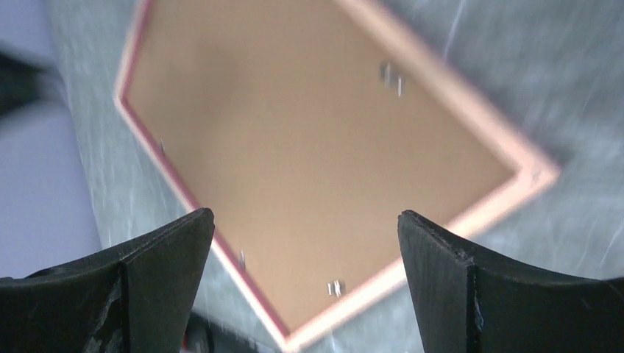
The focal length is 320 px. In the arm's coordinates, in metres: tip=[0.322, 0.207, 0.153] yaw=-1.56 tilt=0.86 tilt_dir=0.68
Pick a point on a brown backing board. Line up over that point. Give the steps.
Brown backing board: pixel (297, 143)
Where the gripper would land: (412, 165)
Offset right in the image: about -0.117 m
Offset up in the image: about 0.009 m
Image right, in the arm's axes = (cos(yaw), sin(yaw)) = (cos(-1.56), sin(-1.56)) = (0.011, -1.000)
Image up, in the arm's axes = (-sin(yaw), cos(yaw)) = (1.000, 0.011)
Move = offset right * image right + offset up * image up = -0.117 * (0.011, -1.000) + 0.009 * (1.000, 0.011) = (0.008, 0.117) m
New position = tip + move = (0.322, 0.207) + (0.008, 0.117) = (0.330, 0.324) m
Distance to move = sqrt(0.008^2 + 0.117^2) = 0.117 m
Already lined up (within 0.02 m)? 0.117 >= 0.02, so no
